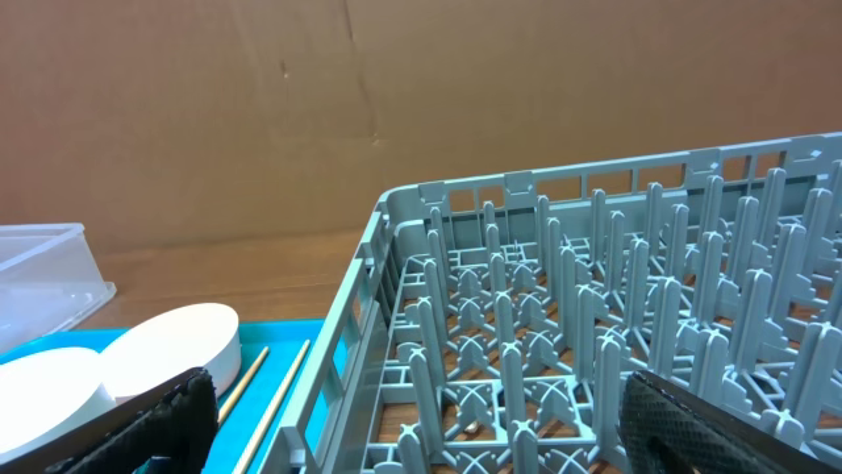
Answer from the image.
left/right shift for the chopstick at pixel [250, 452] (centimeters; use signs: + is right) = -12.0
distance, fingertips to the grey dish rack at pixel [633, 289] (centimeters) = 28.7
end effector to the chopstick at pixel [250, 452] axial (centimeters) = 13.9
